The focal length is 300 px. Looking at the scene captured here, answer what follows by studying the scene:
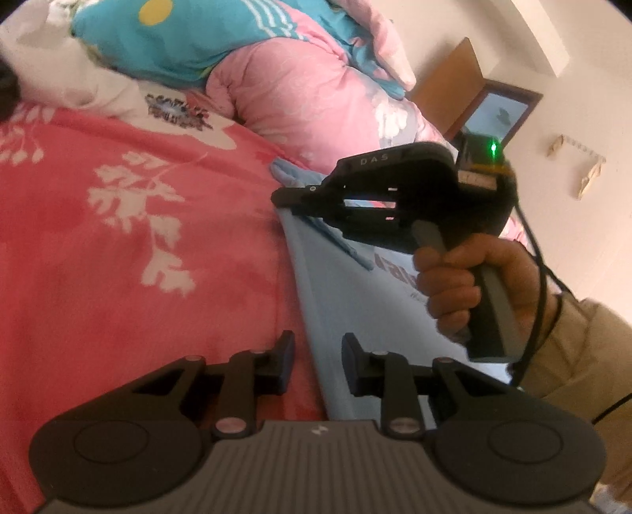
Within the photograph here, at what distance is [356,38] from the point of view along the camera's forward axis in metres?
0.551

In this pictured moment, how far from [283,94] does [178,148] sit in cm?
25.3

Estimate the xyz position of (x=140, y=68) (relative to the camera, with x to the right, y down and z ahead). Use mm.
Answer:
(-283, -321, 322)

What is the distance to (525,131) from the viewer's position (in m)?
1.774

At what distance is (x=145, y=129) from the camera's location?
0.834ft

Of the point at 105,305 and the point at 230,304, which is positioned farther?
the point at 230,304

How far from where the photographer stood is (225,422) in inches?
2.39

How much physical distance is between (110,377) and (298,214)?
0.191m

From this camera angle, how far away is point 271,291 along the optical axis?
183 mm

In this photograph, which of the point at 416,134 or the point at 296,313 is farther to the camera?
the point at 416,134

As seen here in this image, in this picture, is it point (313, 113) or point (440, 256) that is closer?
point (440, 256)

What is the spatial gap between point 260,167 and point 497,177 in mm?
314

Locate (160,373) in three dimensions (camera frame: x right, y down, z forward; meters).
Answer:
(-0.050, 0.033, 0.080)

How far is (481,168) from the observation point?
174 millimetres

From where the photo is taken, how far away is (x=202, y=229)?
178mm

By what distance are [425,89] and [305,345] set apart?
106.53 inches

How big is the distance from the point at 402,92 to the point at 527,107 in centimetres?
226.6

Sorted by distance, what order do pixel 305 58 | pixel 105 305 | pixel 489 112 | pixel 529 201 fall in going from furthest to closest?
pixel 489 112 → pixel 529 201 → pixel 305 58 → pixel 105 305

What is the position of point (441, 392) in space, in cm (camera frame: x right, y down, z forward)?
(3.8, 3.8, 8.1)

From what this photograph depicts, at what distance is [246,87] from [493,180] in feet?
1.413

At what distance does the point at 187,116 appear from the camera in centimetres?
36.5

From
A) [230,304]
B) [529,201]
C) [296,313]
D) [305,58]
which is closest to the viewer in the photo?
[230,304]

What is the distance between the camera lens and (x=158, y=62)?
32.8 cm
